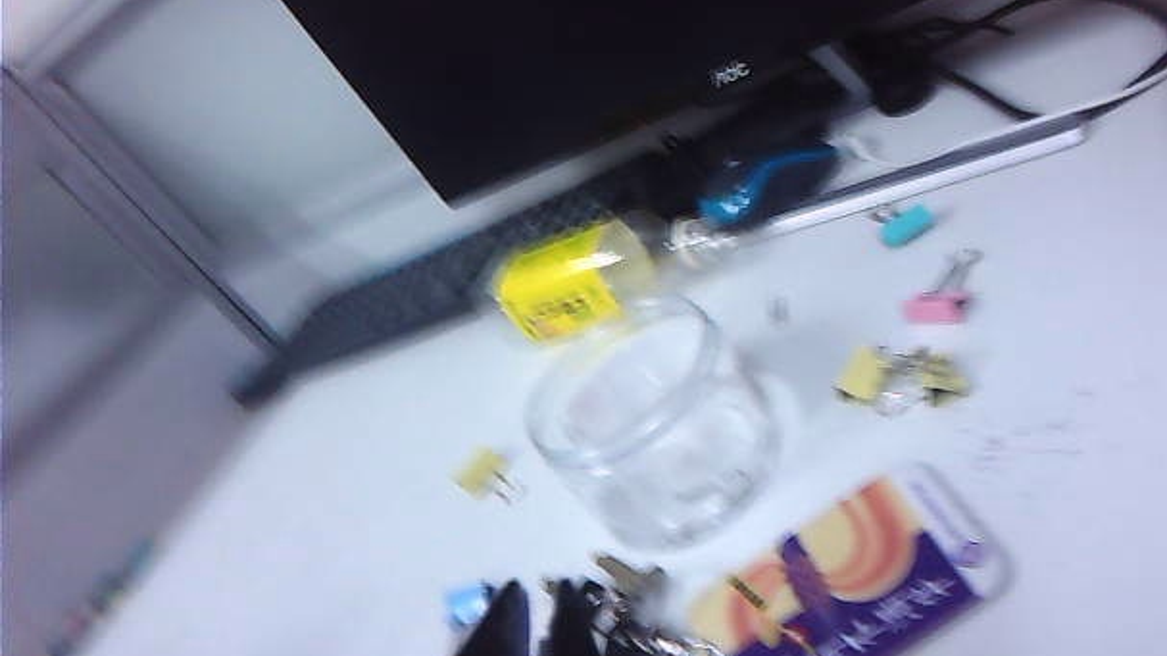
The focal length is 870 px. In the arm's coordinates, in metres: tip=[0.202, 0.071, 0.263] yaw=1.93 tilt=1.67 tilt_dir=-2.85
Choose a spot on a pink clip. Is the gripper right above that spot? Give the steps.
Pink clip: at (937, 306)
Spot straight below the gripper: below the picture
Offset right in the picture ≈ 0.065 m
Offset up in the picture ≈ 0.281 m
Picture right, in the arm's axes = (cos(yaw), sin(yaw)) = (cos(1.93), sin(1.93)) = (-0.352, 0.936)
Picture up, in the arm's axes = (-sin(yaw), cos(yaw)) = (-0.936, -0.352)
Move = offset right · picture right + offset up · picture up = 0.065 · (-0.352, 0.936) + 0.281 · (-0.936, -0.352) = (-0.286, -0.038) m
New position = tip + move = (0.202, 0.071) + (-0.286, -0.038) = (-0.084, 0.033) m
Length of the move = √((-0.286)² + (-0.038)²) = 0.289 m
Lined up (within 0.02 m)? 0.289 ≥ 0.02, so no
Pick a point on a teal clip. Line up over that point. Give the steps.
Teal clip: at (902, 224)
Spot straight below the gripper: below the picture
Offset right in the picture ≈ 0.073 m
Offset up in the picture ≈ 0.353 m
Picture right, in the arm's axes = (cos(yaw), sin(yaw)) = (cos(1.93), sin(1.93)) = (-0.352, 0.936)
Picture up, in the arm's axes = (-sin(yaw), cos(yaw)) = (-0.936, -0.352)
Move = offset right · picture right + offset up · picture up = 0.073 · (-0.352, 0.936) + 0.353 · (-0.936, -0.352) = (-0.356, -0.056) m
New position = tip + move = (0.202, 0.071) + (-0.356, -0.056) = (-0.154, 0.015) m
Length of the move = √((-0.356)² + (-0.056)²) = 0.360 m
Lined up already (within 0.02 m)? 0.360 ≥ 0.02, so no
